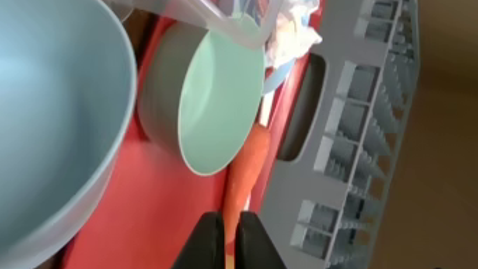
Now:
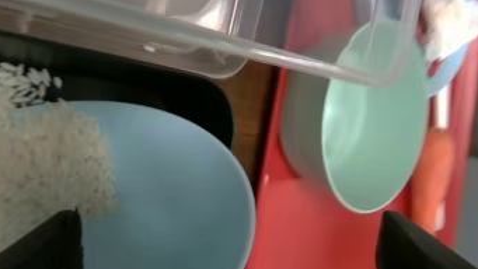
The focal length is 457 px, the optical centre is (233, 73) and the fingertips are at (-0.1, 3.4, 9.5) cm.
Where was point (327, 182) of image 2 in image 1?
[178, 139]
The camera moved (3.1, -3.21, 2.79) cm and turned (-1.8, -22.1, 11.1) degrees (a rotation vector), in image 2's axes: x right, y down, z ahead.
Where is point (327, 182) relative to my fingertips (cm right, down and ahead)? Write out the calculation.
Same point in image 1: (178, 139)
Lens distortion: small
Without the rotation = (178, 139) rotated by (1.8, 22.1, -11.1) degrees = (369, 118)
Parallax in y = 118 - 182 = -64 px
Pixels from centre = 118 - 73 = 45 px
Depth = (focal length * move down - pixels from centre * move ahead) / parallax = (457 * (-3.21) - 45 * 2.79) / (-64) = (-1466.97 - 125.55) / (-64) = -1592.52 / (-64) = 24.9 cm
Right of the camera = (x - centre x) * depth / focal length = (327 - 233) * 24.9 / 457 = 5.1 cm
Down from the camera = (y - centre y) * depth / focal length = (182 - 73) * 24.9 / 457 = 5.9 cm
From the fingertips = (right, down, depth) - fingertips = (5.1, 5.9, 24.9) - (-0.1, 3.4, 9.5) = (5.2, 2.5, 15.4) cm
Would closing now pinch that exact spot? no
